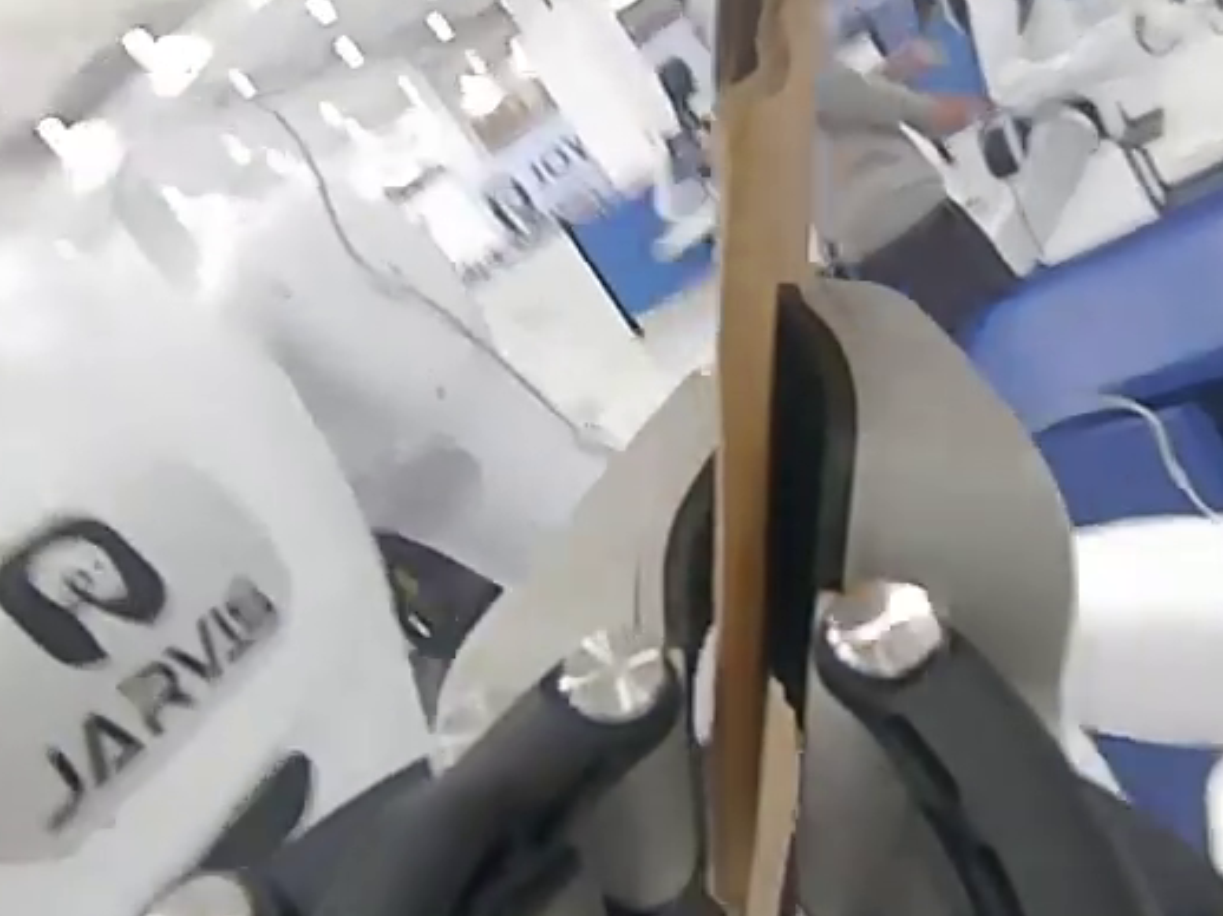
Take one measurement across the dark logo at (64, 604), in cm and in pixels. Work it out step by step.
Actual size ≈ 2.8 cm
Edges: (31, 638), (128, 541)
Size in the image = √((128 − 31)² + (638 − 541)²) = 137 px
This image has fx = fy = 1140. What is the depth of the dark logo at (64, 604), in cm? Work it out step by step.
Depth = focal length × actual size ÷ size in the image = 1140 × 2.8 ÷ 137 = 23.3 cm
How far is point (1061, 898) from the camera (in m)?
0.067
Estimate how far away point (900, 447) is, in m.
0.103
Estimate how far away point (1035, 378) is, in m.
1.306
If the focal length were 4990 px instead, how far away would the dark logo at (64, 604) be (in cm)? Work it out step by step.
Depth = focal length × actual size ÷ size in the image = 4990 × 2.8 ÷ 137 = 102.0 cm
